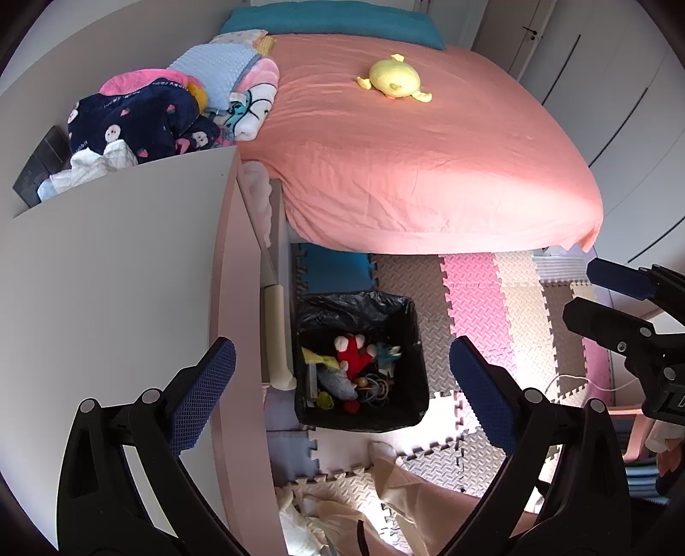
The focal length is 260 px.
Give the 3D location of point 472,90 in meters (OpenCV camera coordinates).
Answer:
(0.612, -0.866, 0.931)

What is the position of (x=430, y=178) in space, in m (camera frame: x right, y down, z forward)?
(0.240, -0.262, 0.682)

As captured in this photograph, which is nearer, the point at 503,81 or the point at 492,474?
the point at 492,474

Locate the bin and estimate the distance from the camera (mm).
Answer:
(359,364), 778 mm

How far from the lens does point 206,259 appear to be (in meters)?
0.170

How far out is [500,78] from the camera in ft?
3.658

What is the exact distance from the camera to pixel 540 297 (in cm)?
104.8

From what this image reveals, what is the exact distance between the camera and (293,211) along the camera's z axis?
28.48 inches

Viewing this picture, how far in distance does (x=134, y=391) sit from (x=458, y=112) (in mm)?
1133

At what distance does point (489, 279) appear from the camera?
1053 mm

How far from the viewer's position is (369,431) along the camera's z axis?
0.585m

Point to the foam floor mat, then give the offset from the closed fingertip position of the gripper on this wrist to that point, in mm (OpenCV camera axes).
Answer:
(475, 299), offset (548, 78, 875)

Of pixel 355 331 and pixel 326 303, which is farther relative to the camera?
pixel 355 331

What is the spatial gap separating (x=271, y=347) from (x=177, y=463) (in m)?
0.435

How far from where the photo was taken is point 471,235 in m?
0.912

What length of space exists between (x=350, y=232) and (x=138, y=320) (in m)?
0.725

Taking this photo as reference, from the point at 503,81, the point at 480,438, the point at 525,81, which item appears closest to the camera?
the point at 480,438

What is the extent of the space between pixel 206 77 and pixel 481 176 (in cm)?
85.1

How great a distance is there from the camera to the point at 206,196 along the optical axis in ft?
0.630
